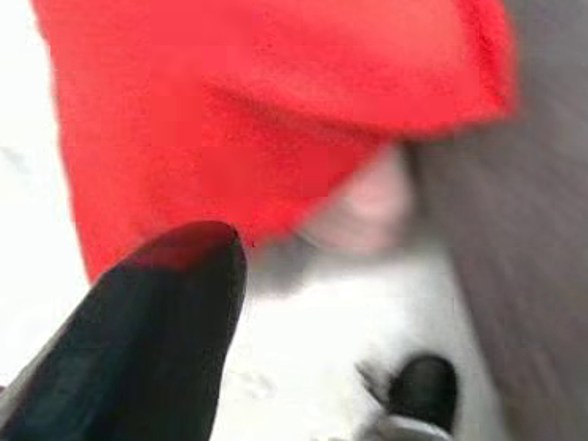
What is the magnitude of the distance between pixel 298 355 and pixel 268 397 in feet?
0.182

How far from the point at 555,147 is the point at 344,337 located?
0.469m

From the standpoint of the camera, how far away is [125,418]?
6.2cm

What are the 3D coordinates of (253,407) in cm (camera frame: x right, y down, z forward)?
(-4.2, 19.6, 68.6)

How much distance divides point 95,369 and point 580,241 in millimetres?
198

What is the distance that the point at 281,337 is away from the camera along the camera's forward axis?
68.1 cm

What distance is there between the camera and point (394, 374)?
2.104 feet

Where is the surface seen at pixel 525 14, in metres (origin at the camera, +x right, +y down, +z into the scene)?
(0.081, -0.072, 0.219)

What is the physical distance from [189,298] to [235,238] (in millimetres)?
24

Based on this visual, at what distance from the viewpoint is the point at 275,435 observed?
678 millimetres

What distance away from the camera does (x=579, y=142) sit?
214mm

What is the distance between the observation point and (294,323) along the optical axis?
0.678 meters

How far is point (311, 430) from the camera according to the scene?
2.193ft

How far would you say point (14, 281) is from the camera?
2.616 feet

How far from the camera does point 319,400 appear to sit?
2.192ft

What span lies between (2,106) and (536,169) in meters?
0.750

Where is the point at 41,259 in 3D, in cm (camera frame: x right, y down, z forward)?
(-29.6, 4.5, 79.1)
